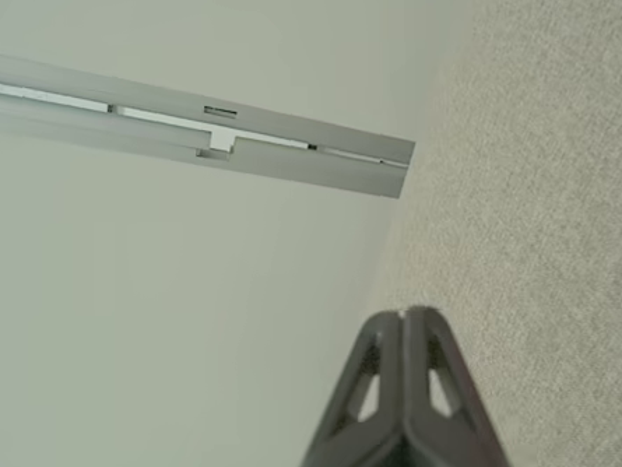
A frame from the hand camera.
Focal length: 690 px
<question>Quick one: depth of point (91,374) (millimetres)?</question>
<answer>924 mm</answer>
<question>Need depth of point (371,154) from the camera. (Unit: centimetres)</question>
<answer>81.5 cm</answer>
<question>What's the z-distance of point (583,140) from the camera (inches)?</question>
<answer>9.4 in</answer>
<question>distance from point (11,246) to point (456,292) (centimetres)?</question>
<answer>61.6 cm</answer>
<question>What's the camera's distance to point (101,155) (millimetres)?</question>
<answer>800 mm</answer>
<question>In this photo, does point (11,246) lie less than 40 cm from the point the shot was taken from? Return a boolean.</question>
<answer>false</answer>
